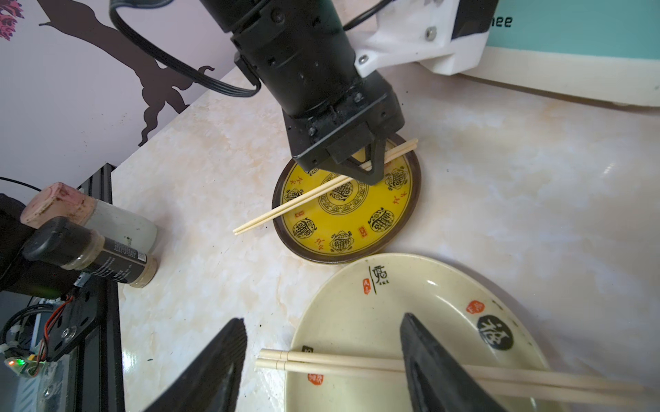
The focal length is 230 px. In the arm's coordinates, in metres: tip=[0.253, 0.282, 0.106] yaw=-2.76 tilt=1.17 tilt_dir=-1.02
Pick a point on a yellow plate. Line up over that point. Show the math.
Yellow plate: pixel (342, 232)
Where the gripper would land: (361, 353)
Gap right in the picture ≈ -0.012 m
Gap up in the picture ≈ 0.092 m
Picture right, in the arm's axes = (cos(yaw), sin(yaw)) = (cos(-2.76), sin(-2.76)) = (-0.928, -0.372)
Picture up, in the arm's axes = (-sin(yaw), cos(yaw)) = (0.372, -0.928)
Move = gap right × picture right + gap up × picture up = -0.012 × (-0.928, -0.372) + 0.092 × (0.372, -0.928) = (0.045, -0.081) m
Target = tip + move = (0.253, 0.282) + (0.045, -0.081) = (0.298, 0.201) m
Distance to move = √(0.045² + (-0.081)²) = 0.093 m
Lined up before moving (within 0.02 m)? 0.093 ≥ 0.02, so no
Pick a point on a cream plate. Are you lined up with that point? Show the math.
Cream plate: pixel (392, 285)
Where the gripper would land: (361, 353)
Gap right in the picture ≈ 0.025 m
Gap up in the picture ≈ 0.042 m
Picture right, in the arm's axes = (cos(yaw), sin(yaw)) = (cos(-2.76), sin(-2.76)) = (-0.928, -0.372)
Picture up, in the arm's axes = (-sin(yaw), cos(yaw)) = (0.372, -0.928)
Move = gap right × picture right + gap up × picture up = 0.025 × (-0.928, -0.372) + 0.042 × (0.372, -0.928) = (-0.008, -0.048) m
Target = tip + move = (0.253, 0.282) + (-0.008, -0.048) = (0.245, 0.234) m
Distance to move = √((-0.008)² + (-0.048)²) = 0.049 m
Lined up (within 0.02 m)? 0.049 ≥ 0.02, so no
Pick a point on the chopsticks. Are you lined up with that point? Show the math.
Chopsticks: pixel (303, 201)
Where the gripper would land: (361, 353)
Gap right in the picture ≈ -0.049 m
Gap up in the picture ≈ 0.125 m
Picture right, in the arm's axes = (cos(yaw), sin(yaw)) = (cos(-2.76), sin(-2.76)) = (-0.928, -0.372)
Picture up, in the arm's axes = (-sin(yaw), cos(yaw)) = (0.372, -0.928)
Move = gap right × picture right + gap up × picture up = -0.049 × (-0.928, -0.372) + 0.125 × (0.372, -0.928) = (0.092, -0.098) m
Target = tip + move = (0.253, 0.282) + (0.092, -0.098) = (0.345, 0.184) m
Distance to move = √(0.092² + (-0.098)²) = 0.134 m
Lined up (within 0.02 m)? 0.134 ≥ 0.02, so no
